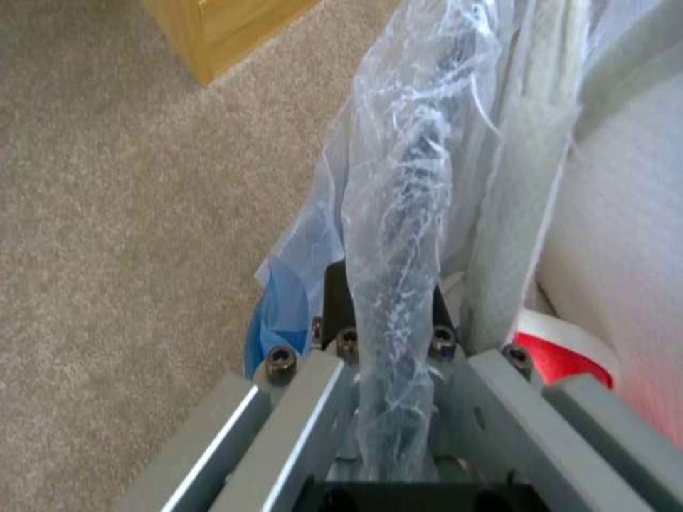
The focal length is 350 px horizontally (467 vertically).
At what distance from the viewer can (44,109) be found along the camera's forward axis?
1.355 ft

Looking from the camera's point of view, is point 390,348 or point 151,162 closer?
point 390,348

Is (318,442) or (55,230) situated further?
(55,230)

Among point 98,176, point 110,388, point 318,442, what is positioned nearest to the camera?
point 318,442

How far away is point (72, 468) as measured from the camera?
0.318 meters

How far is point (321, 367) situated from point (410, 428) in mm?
29

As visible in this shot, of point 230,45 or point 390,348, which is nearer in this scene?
point 390,348

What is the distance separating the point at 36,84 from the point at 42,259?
0.178 meters

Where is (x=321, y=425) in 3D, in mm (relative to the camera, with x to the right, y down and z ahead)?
(-4, 29, 80)

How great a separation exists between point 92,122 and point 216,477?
1.537 ft

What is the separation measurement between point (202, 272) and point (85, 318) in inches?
4.68

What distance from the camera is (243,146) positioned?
0.439 metres

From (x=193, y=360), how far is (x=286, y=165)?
0.204m

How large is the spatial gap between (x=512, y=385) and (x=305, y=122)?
0.422m

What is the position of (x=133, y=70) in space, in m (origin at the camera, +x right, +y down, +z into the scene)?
(-0.268, -0.180, 0.447)

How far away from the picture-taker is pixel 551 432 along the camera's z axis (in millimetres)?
69

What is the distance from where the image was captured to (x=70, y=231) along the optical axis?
1.238ft

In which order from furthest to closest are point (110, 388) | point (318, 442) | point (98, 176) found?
point (98, 176) → point (110, 388) → point (318, 442)

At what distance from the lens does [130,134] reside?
16.57 inches

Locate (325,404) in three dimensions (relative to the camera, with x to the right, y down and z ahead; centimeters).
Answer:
(-0.3, 2.6, 8.1)

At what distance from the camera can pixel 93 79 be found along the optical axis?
0.435m

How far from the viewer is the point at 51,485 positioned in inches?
12.29

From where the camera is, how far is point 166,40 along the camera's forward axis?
467mm
